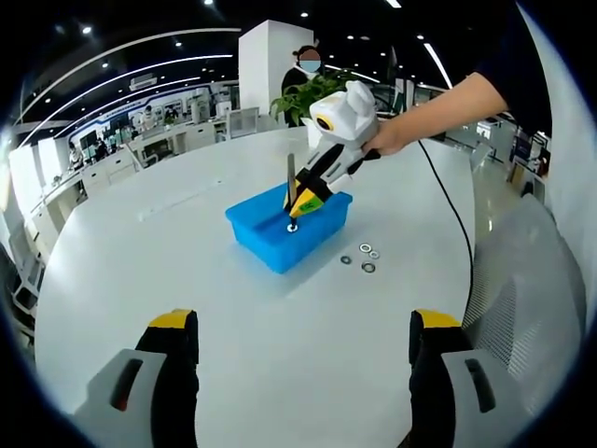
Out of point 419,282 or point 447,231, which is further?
point 447,231

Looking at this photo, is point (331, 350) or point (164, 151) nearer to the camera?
point (331, 350)

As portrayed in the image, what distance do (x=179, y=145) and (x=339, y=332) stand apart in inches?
125.43

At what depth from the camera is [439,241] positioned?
0.949 ft

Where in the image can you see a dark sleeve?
(528,47)

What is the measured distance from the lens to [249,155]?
0.71 meters

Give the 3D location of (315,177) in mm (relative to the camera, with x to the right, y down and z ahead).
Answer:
(18, -65, 264)

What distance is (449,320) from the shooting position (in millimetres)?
75

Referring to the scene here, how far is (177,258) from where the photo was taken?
0.861 ft

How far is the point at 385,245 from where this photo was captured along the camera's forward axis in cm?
28.7

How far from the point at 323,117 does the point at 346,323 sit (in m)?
0.24

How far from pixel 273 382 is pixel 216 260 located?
184 millimetres

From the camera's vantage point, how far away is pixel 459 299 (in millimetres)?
190

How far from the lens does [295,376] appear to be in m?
0.14

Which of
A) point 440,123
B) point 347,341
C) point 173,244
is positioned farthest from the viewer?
point 173,244

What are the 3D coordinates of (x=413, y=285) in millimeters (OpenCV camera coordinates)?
(147, 79, 222)

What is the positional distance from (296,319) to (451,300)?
204 mm

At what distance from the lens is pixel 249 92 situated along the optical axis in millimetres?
2847
